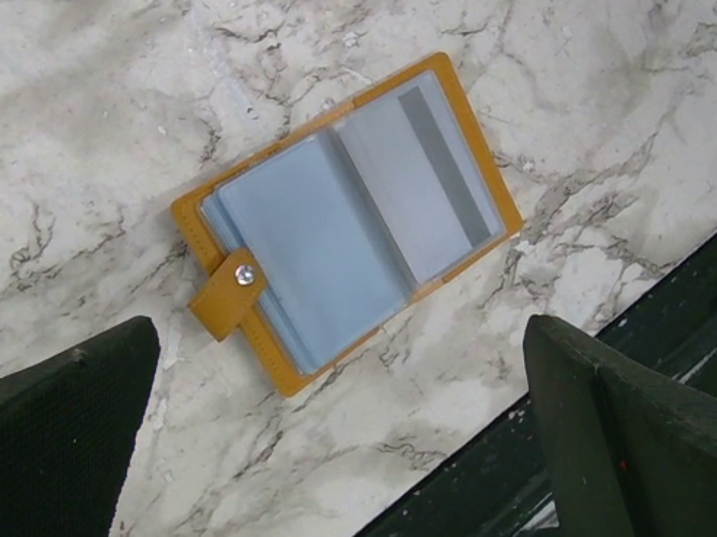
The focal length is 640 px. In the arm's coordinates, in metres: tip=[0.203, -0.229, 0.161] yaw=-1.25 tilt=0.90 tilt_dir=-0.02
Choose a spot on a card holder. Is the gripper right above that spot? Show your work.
Card holder: pixel (367, 206)
Spot straight below the gripper: (232, 280)
Offset right in the image ~ 0.065 m
Offset up in the image ~ 0.032 m
Image right, in the arm's axes = (cos(yaw), sin(yaw)) = (cos(-1.25), sin(-1.25)) = (0.315, -0.949)
Image up, in the arm's axes = (-sin(yaw), cos(yaw)) = (0.949, 0.315)
Move = offset right * image right + offset up * image up = 0.065 * (0.315, -0.949) + 0.032 * (0.949, 0.315) = (0.051, -0.052) m
New position = tip + move = (0.203, -0.229) + (0.051, -0.052) = (0.254, -0.281) m
Distance to move = sqrt(0.051**2 + (-0.052)**2) = 0.073 m
Lined up (within 0.02 m)? 0.073 >= 0.02, so no
